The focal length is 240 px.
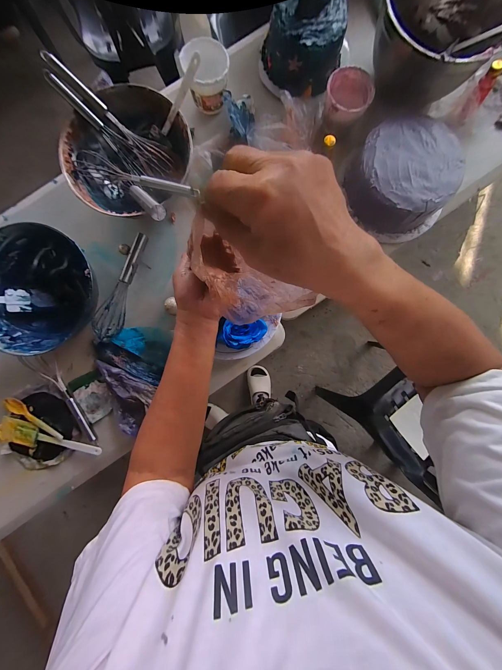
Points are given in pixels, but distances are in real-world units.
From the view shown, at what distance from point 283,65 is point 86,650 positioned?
2.886 feet

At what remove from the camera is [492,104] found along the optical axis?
1.812ft

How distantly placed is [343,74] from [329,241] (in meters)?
0.609

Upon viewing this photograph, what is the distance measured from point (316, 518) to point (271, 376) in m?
1.054

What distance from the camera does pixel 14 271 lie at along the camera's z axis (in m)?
0.512

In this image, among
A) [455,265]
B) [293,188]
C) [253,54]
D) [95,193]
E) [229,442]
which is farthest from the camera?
[455,265]

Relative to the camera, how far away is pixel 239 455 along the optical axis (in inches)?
14.27

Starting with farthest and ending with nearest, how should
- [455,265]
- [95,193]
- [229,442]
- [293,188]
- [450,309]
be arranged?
1. [455,265]
2. [95,193]
3. [229,442]
4. [450,309]
5. [293,188]

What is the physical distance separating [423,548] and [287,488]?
12.9 cm

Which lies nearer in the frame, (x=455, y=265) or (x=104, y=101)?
(x=104, y=101)

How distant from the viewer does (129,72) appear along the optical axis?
999 millimetres

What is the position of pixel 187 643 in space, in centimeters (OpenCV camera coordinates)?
(-3.8, 18.8, 14.3)

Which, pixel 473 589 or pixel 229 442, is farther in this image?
pixel 229 442

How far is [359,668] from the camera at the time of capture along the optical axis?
0.125 metres

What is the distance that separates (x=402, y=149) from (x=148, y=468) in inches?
26.83

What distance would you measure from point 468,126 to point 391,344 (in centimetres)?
70.3

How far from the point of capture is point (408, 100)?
0.514m

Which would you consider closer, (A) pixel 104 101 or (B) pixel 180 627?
(B) pixel 180 627

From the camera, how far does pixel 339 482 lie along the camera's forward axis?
23.1 centimetres

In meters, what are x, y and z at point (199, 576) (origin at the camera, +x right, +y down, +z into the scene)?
(-0.038, 0.180, 0.176)

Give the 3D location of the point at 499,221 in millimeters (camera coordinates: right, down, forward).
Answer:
(1376, -624, 1318)

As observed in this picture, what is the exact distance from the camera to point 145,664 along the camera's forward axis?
137mm

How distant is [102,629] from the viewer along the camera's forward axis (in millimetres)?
155
